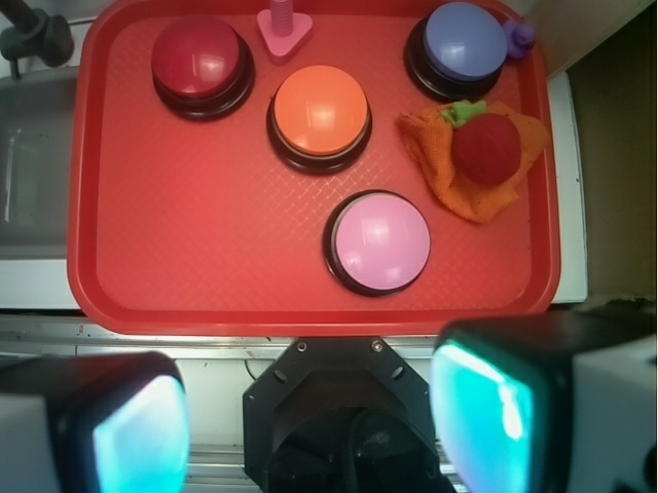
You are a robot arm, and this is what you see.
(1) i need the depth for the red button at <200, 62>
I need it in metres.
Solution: The camera is 0.256m from the red button at <200, 62>.
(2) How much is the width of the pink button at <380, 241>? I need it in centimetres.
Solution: Looks like 8.3cm.
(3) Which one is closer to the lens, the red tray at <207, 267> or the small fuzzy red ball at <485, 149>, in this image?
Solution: Closer: the small fuzzy red ball
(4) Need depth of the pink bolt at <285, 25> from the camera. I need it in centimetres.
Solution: 27.7cm.
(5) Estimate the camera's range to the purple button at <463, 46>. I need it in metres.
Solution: Somewhere near 0.266m.
